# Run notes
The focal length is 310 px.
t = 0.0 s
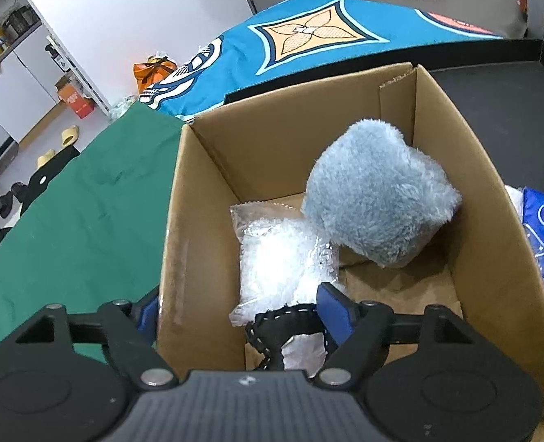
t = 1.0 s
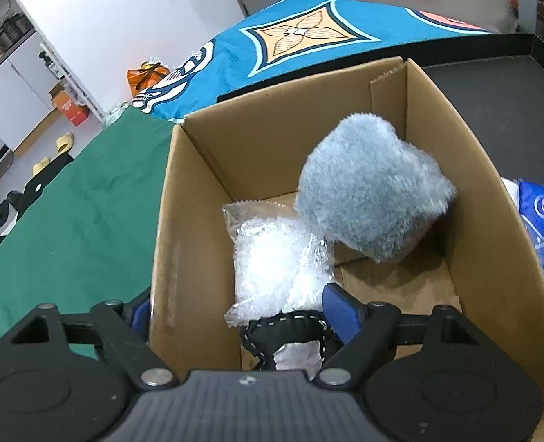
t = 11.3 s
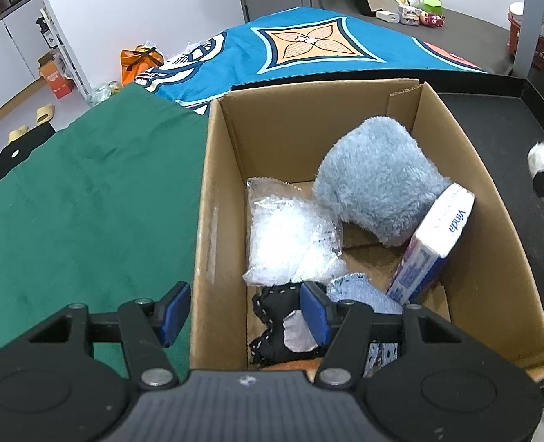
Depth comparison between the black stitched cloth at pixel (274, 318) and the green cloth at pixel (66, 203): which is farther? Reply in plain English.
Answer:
Of the black stitched cloth at pixel (274, 318) and the green cloth at pixel (66, 203), the one sitting further away is the green cloth.
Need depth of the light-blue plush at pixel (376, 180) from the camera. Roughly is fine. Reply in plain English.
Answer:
The light-blue plush at pixel (376, 180) is at a depth of 15 cm.
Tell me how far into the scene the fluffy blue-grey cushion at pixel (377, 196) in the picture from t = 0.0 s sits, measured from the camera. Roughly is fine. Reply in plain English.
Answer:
The depth of the fluffy blue-grey cushion at pixel (377, 196) in the picture from t = 0.0 s is 13 cm.
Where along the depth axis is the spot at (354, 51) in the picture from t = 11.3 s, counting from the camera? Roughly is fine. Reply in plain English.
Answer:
The spot at (354, 51) in the picture from t = 11.3 s lies at roughly 40 cm from the camera.
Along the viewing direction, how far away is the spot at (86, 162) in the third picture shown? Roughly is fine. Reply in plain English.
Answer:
The spot at (86, 162) in the third picture shown is at a depth of 34 cm.
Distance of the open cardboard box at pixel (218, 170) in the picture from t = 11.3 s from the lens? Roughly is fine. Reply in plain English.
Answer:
The image puts the open cardboard box at pixel (218, 170) in the picture from t = 11.3 s at a depth of 17 cm.
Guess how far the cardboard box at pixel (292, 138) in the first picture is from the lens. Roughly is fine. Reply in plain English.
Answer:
The image puts the cardboard box at pixel (292, 138) in the first picture at a depth of 19 cm.
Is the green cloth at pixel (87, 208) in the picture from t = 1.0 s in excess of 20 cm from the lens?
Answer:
yes
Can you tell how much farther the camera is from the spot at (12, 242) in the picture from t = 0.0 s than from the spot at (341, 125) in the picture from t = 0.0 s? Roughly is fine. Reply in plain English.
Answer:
Subtracting the depth of the spot at (341, 125) in the picture from t = 0.0 s from that of the spot at (12, 242) in the picture from t = 0.0 s gives 19 cm.
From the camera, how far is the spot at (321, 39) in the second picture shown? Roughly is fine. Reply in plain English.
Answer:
The image puts the spot at (321, 39) in the second picture shown at a depth of 37 cm.
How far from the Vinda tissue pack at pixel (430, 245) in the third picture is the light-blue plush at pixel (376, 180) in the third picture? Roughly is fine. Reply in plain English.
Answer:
The 3D distance between the light-blue plush at pixel (376, 180) in the third picture and the Vinda tissue pack at pixel (430, 245) in the third picture comes to 5 cm.
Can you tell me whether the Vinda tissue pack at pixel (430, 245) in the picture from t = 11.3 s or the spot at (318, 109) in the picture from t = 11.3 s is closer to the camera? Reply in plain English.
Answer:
Of the Vinda tissue pack at pixel (430, 245) in the picture from t = 11.3 s and the spot at (318, 109) in the picture from t = 11.3 s, the one in front from the camera's view is the Vinda tissue pack at pixel (430, 245) in the picture from t = 11.3 s.
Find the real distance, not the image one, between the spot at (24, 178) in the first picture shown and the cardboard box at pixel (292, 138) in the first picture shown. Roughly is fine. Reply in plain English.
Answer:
The distance from the spot at (24, 178) in the first picture shown to the cardboard box at pixel (292, 138) in the first picture shown is 210 cm.
